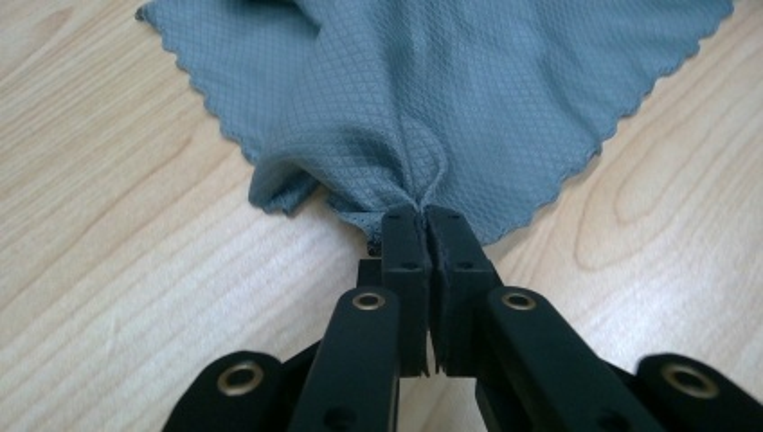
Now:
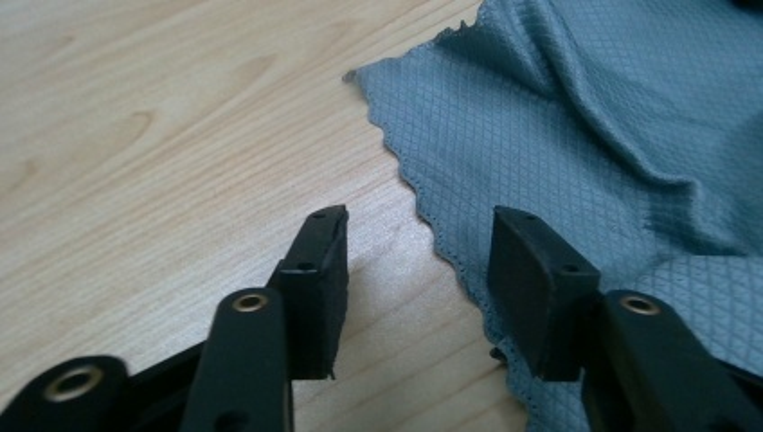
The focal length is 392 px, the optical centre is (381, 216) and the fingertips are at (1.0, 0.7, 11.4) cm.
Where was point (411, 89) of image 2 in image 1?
[196, 15]
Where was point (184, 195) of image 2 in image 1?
[4, 137]
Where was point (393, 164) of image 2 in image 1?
[185, 78]
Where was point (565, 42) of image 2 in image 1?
out of view
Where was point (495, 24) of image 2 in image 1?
out of view
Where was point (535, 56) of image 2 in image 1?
out of view
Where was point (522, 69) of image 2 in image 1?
out of view
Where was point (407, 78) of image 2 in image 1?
[191, 6]
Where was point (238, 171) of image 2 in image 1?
[51, 110]
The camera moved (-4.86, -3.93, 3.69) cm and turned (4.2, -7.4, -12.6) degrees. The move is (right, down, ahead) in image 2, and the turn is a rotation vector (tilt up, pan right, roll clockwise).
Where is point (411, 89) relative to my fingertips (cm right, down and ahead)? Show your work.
Match in image 1: (196, 15)
Lens distortion: small
Corrected for the turn = (196, 15) rotated by (-4.2, 7.4, 12.6) degrees = (300, 30)
Parallax in x = 300 − 411 = -111 px
Pixels from centre = 300 − 381 = -81 px
Depth = (focal length × move right − pixels from centre × move ahead) / parallax = (392 × (-4.86) − (-81) × 3.69) / (-111) = (-1905.12 − (-298.89)) / (-111) = -1606.23 / (-111) = 14.5 cm
Right of the camera = (x − centre x) × depth / focal length = (411 − 381) × 14.5 / 392 = 1.1 cm
Down from the camera = (y − centre y) × depth / focal length = (89 − 216) × 14.5 / 392 = -4.7 cm
From the fingertips = (right, down, depth) − fingertips = (1.1, -4.7, 14.5) − (1.0, 0.7, 11.4) = (0.1, -5.4, 3.1) cm
Between the fingers? no
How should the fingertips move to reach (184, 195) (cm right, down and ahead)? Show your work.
Match in image 1: (4, 137)
Lens distortion: small
Corrected for the turn = (4, 137) rotated by (-4.2, 7.4, 12.6) degrees = (115, 107)
Parallax in y = 107 − 195 = -88 px
Pixels from centre = 107 − 216 = -109 px
Depth = (focal length × move down − pixels from centre × move ahead) / parallax = (392 × (-3.93) − (-109) × 3.69) / (-88) = (-1540.56 − (-402.21)) / (-88) = -1138.35 / (-88) = 12.9 cm
Right of the camera = (x − centre x) × depth / focal length = (184 − 381) × 12.9 / 392 = -6.5 cm
Down from the camera = (y − centre y) × depth / focal length = (195 − 216) × 12.9 / 392 = -0.7 cm
From the fingertips = (right, down, depth) − fingertips = (-6.5, -0.7, 12.9) − (1.0, 0.7, 11.4) = (-7.5, -1.4, 1.5) cm
Between the fingers? no
